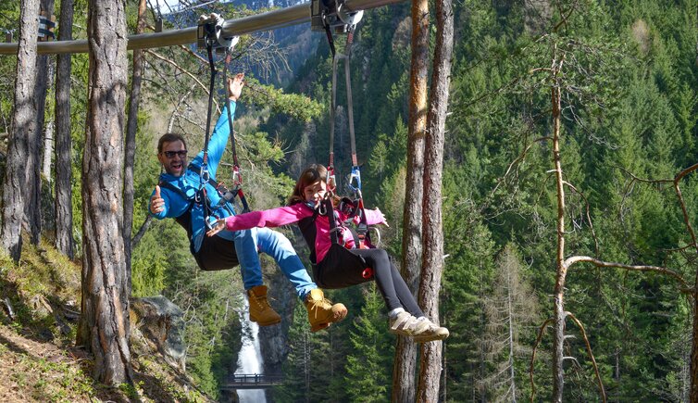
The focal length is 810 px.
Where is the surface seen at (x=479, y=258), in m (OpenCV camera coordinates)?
(6.63, 2.90, 40.88)

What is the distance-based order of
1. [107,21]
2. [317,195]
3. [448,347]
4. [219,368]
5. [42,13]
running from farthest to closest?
[219,368] > [448,347] > [42,13] > [107,21] > [317,195]

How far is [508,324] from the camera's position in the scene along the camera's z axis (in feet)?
131

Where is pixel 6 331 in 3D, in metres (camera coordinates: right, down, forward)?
(-2.89, 1.10, 6.84)

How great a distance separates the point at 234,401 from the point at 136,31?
33028mm

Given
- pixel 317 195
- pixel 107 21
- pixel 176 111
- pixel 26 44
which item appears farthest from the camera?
pixel 176 111

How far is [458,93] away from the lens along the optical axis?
7619 cm

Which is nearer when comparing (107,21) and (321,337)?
(107,21)

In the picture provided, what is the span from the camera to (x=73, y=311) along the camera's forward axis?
27.0ft

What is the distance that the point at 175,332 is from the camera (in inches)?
436

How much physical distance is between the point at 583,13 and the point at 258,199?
8703mm

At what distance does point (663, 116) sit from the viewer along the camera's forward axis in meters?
68.1

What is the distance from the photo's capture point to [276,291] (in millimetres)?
65625

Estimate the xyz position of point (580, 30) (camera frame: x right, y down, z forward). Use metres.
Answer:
(3.73, -2.75, 13.00)

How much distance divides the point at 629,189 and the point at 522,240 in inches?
1830

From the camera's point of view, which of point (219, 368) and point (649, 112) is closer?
point (219, 368)

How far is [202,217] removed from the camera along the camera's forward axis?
18.4 feet

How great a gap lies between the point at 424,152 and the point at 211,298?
75.2ft

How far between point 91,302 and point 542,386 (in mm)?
31966

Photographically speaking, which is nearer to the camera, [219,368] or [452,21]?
[452,21]

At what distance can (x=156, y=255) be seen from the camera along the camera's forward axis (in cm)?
2780

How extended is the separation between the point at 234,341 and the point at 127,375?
47.7m

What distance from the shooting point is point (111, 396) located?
6371 millimetres
